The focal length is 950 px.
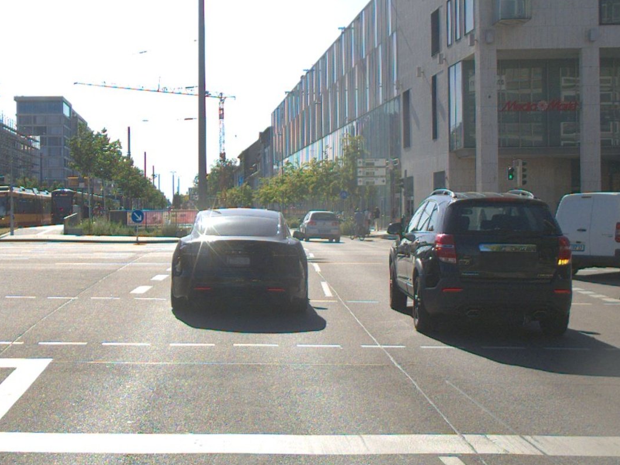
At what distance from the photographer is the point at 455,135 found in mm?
52927

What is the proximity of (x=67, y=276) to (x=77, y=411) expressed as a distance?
12.7 metres

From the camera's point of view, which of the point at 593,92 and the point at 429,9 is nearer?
the point at 593,92

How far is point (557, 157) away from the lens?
55185 millimetres

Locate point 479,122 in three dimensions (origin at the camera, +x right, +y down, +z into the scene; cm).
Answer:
(848, -530, 4853)

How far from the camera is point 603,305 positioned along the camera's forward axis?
15.7 m

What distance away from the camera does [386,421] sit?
7.02 m

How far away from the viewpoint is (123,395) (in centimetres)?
769

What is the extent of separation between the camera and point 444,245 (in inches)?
442

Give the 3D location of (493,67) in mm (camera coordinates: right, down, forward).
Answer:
(9183, -7923, 48378)

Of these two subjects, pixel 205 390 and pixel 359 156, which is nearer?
pixel 205 390

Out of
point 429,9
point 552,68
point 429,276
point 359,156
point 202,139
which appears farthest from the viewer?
point 359,156

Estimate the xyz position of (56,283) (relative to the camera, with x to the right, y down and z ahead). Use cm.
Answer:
(-480, 94, 1760)

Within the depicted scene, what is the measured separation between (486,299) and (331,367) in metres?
2.61

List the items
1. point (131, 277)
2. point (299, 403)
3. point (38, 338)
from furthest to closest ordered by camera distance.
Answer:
point (131, 277) > point (38, 338) > point (299, 403)

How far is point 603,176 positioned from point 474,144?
11.2 meters

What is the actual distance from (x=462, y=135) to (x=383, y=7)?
23.3m

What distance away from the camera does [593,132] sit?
160 ft

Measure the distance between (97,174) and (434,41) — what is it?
2343 centimetres

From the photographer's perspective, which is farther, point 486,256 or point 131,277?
point 131,277

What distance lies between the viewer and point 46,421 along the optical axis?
22.1 ft

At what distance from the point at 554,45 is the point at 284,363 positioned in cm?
4247

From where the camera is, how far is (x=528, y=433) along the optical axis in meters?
6.74
